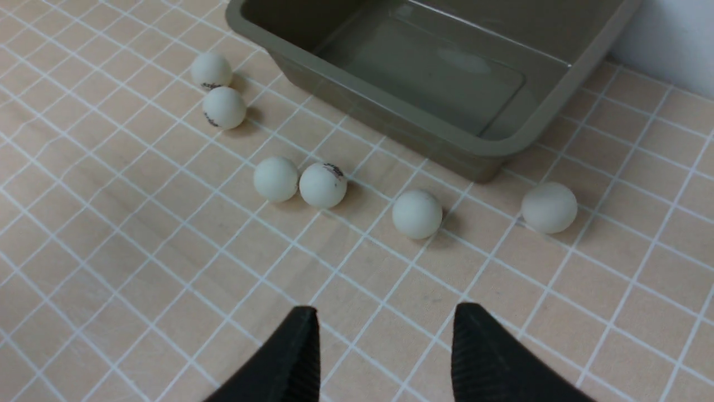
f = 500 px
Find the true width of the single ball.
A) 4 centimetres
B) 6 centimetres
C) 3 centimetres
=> A
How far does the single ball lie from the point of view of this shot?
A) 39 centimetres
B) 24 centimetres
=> A
